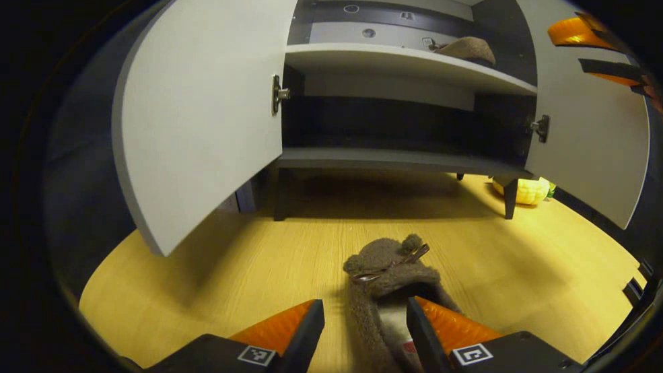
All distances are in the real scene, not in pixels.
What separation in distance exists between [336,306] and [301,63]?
436mm

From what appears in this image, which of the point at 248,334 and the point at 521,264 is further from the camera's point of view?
the point at 521,264

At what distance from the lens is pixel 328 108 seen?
21.04 inches

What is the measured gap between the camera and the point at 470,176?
603 mm

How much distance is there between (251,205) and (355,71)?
1.316 feet

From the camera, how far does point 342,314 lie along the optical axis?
7.34 inches

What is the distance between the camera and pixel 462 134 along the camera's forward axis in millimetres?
518

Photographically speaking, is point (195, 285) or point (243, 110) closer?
point (243, 110)

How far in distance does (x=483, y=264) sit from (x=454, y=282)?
0.223 ft

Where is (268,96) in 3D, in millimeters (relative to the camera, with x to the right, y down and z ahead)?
(-80, -126, 238)

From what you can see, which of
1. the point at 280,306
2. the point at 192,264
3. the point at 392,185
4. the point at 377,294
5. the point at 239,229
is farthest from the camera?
the point at 392,185

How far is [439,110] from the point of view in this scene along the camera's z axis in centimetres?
50.5

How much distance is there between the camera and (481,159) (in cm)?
34.6

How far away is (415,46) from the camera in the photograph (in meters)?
0.453

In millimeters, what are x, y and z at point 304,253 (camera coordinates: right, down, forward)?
(-40, 105, 286)

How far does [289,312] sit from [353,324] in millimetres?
102

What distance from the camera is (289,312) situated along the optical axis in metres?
0.114

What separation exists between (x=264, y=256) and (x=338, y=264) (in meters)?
0.105

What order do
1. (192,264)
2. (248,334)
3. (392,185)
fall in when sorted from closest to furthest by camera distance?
(248,334), (192,264), (392,185)

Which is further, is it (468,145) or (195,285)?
(468,145)

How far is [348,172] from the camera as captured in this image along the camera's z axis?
1.988 ft

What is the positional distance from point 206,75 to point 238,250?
266 mm

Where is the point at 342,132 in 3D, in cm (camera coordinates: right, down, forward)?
(2.7, -15.9, 54.8)
